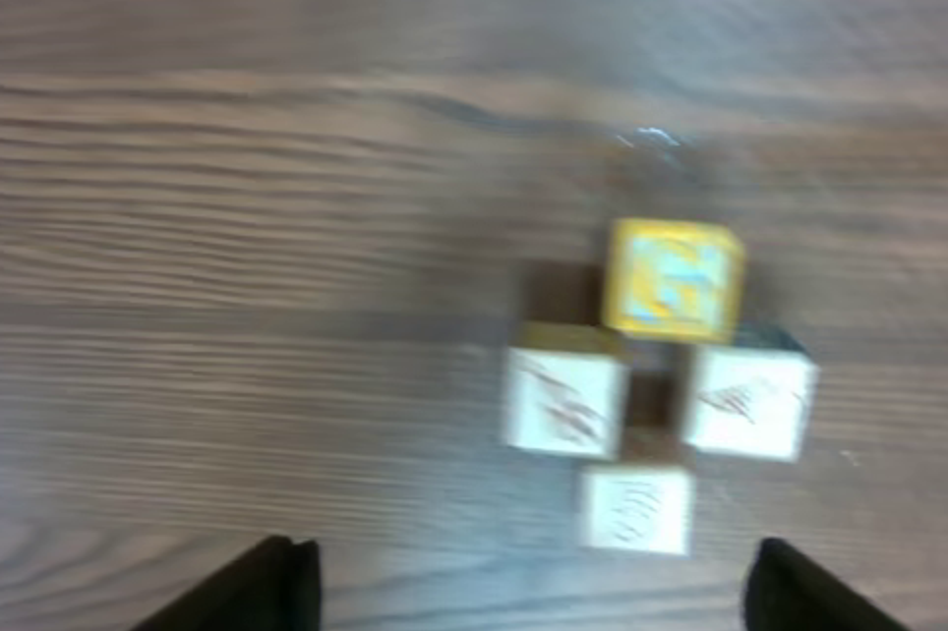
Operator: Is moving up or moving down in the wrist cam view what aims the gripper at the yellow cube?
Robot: up
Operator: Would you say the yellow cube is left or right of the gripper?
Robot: right
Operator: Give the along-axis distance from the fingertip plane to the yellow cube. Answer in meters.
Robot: 0.087
